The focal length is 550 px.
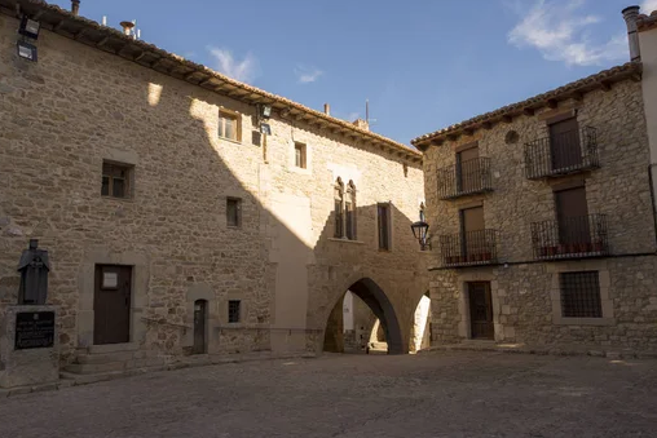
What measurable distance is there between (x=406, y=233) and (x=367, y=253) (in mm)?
2646

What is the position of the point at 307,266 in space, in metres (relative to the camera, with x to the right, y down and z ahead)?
(-0.64, 1.42, 16.47)

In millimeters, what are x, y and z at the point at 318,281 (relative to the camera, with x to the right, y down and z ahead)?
(-297, 1883, 16790)

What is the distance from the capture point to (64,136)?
11.1 metres

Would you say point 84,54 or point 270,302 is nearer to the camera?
point 84,54

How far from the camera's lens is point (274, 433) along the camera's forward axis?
18.8 ft

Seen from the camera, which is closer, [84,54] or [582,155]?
[84,54]

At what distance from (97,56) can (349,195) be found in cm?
933

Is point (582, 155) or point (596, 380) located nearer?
point (596, 380)

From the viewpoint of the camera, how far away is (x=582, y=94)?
549 inches

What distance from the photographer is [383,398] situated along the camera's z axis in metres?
7.68

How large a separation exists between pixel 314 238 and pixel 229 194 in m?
3.57

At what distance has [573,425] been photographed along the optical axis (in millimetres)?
5746

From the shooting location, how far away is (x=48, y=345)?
31.1 ft

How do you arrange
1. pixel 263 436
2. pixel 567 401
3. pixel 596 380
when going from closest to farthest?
pixel 263 436 < pixel 567 401 < pixel 596 380

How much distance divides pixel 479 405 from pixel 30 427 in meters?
5.36

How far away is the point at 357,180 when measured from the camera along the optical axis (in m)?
19.0

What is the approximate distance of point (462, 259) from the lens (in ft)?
52.5

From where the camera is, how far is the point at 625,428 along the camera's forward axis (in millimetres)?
5615

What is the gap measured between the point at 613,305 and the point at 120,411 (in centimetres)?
1099

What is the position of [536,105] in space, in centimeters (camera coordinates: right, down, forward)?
(548, -301, 1466)

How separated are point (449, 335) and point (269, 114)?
27.4ft

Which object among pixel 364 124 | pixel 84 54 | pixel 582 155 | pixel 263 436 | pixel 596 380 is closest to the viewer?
pixel 263 436
